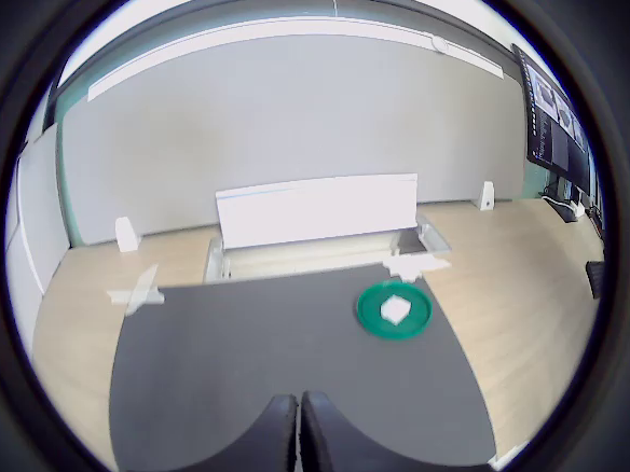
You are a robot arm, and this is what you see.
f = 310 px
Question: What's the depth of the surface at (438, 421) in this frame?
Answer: 189 mm.

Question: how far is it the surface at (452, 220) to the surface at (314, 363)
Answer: 356 mm.

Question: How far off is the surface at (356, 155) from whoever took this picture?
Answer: 435 mm.

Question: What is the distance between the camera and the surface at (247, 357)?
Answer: 272 mm.

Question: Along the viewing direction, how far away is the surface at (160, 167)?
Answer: 390 mm.

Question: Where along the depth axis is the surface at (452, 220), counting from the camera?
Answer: 482 mm.

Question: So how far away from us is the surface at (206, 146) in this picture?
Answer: 388 mm.

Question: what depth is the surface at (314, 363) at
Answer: 266 mm.

